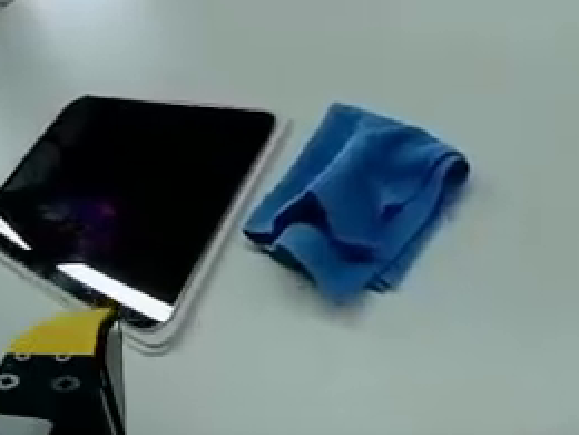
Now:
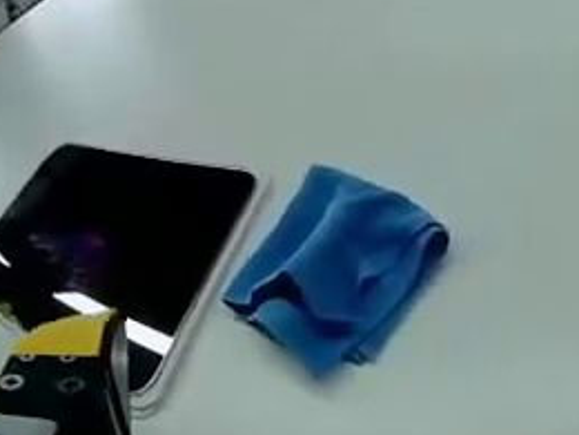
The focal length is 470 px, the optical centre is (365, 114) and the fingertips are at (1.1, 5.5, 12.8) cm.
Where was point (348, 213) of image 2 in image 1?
[370, 144]
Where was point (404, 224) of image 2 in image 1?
[423, 154]
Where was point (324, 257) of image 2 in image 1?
[346, 184]
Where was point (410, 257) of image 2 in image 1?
[432, 185]
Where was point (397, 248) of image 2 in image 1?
[418, 178]
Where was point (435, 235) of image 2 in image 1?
[455, 163]
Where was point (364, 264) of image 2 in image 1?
[385, 192]
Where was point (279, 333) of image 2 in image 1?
[302, 256]
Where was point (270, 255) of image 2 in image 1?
[293, 182]
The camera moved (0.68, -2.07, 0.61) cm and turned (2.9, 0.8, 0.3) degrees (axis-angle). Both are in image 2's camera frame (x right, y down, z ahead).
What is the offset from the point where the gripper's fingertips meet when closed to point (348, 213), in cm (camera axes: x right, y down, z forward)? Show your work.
In image 1: (370, 144)
Lens distortion: small
With the camera's turn undone = (370, 144) rotated by (-2.9, -0.8, -0.3) degrees = (364, 168)
Disparity in y = 168 - 213 = -45 px
Pixels from centre = 168 - 114 = 54 px
Depth = (focal length * move down - pixels from centre * move ahead) / disparity = (470 * (-2.07) - 54 * 0.61) / (-45) = (-972.9 - 32.94) / (-45) = -1005.84 / (-45) = 22.4 cm
Right of the camera = (x - centre x) * depth / focal length = (348 - 365) * 22.4 / 470 = -0.8 cm
Down from the camera = (y - centre y) * depth / focal length = (213 - 114) * 22.4 / 470 = 4.7 cm
From the fingertips = (right, down, depth) - fingertips = (-0.8, 4.7, 22.4) - (1.1, 5.5, 12.8) = (-1.9, -0.8, 9.6) cm
If I closed now, would that point be between the fingertips? no
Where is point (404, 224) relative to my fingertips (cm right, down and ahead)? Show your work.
In image 1: (423, 154)
Lens distortion: small
With the camera's turn undone = (423, 154) rotated by (-2.9, -0.8, -0.3) degrees = (417, 178)
Disparity in y = 178 - 224 = -46 px
Pixels from centre = 178 - 114 = 64 px
Depth = (focal length * move down - pixels from centre * move ahead) / disparity = (470 * (-2.07) - 64 * 0.61) / (-46) = (-972.9 - 39.04) / (-46) = -1011.94 / (-46) = 22.0 cm
Right of the camera = (x - centre x) * depth / focal length = (404 - 365) * 22.0 / 470 = 1.8 cm
Down from the camera = (y - centre y) * depth / focal length = (224 - 114) * 22.0 / 470 = 5.1 cm
From the fingertips = (right, down, depth) - fingertips = (1.8, 5.1, 22.0) - (1.1, 5.5, 12.8) = (0.7, -0.4, 9.2) cm
If I closed now, would that point be between the fingertips? no
